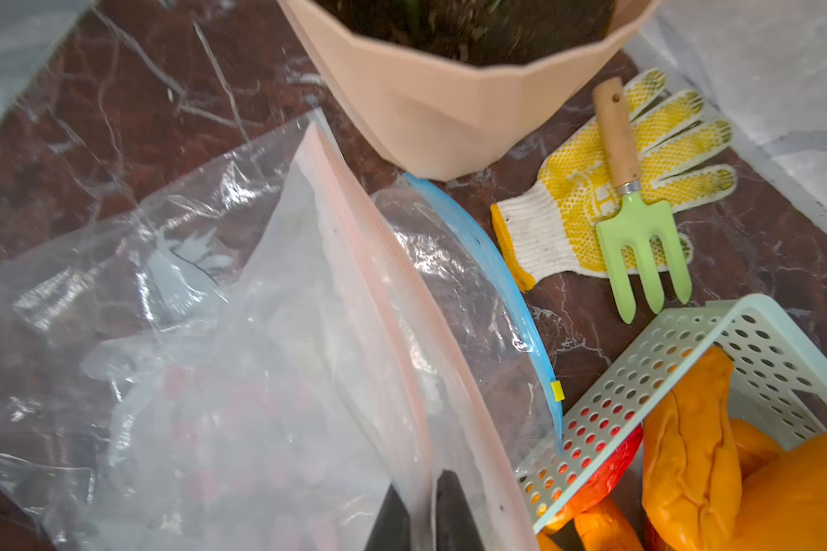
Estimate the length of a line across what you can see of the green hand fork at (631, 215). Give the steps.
Real size ≈ 18.9 cm
Edges: (596, 87), (658, 311)
Size in pixels = √((658 − 596)² + (311 − 87)²) = 232 px
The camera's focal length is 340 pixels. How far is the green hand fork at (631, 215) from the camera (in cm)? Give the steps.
Depth = focal length × real size ÷ size in pixels = 340 × 18.9 ÷ 232 = 27.7 cm
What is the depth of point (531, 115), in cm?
16.2
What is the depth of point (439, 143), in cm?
19.4
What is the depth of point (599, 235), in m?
0.30
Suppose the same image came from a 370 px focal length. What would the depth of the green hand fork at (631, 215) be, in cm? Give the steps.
Depth = focal length × real size ÷ size in pixels = 370 × 18.9 ÷ 232 = 30.1 cm
